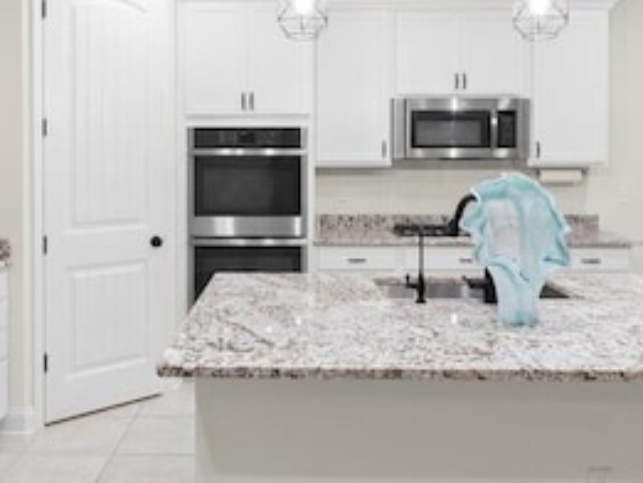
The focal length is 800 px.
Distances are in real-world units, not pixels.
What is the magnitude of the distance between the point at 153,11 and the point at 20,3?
821mm

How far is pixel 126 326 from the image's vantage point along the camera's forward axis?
4357mm

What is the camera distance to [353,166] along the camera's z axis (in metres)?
5.02

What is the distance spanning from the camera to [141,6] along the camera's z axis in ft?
14.1

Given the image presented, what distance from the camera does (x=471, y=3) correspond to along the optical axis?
485 cm

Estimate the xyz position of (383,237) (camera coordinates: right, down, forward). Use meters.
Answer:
(0.38, -0.03, 5.04)

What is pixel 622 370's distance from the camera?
1954mm

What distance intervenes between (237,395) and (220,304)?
0.41 meters

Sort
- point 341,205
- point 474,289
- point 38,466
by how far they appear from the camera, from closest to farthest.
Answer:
point 474,289, point 38,466, point 341,205

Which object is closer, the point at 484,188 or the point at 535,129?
the point at 484,188

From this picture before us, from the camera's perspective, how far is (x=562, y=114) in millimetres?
4987

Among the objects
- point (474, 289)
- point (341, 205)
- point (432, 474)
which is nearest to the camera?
point (432, 474)

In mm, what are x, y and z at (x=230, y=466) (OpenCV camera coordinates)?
(-264, 637, 2348)

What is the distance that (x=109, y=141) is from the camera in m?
4.18

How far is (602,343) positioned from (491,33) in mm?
3138

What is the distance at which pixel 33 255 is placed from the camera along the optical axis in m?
3.92

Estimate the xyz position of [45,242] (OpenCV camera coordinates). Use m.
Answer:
(-1.38, 0.00, 3.95)

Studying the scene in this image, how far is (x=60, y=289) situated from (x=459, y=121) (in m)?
2.55

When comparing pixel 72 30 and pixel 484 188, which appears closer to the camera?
pixel 484 188

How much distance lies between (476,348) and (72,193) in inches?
102

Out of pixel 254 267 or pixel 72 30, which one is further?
pixel 254 267

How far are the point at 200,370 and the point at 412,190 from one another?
3.50 metres

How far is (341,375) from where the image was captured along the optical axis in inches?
76.8
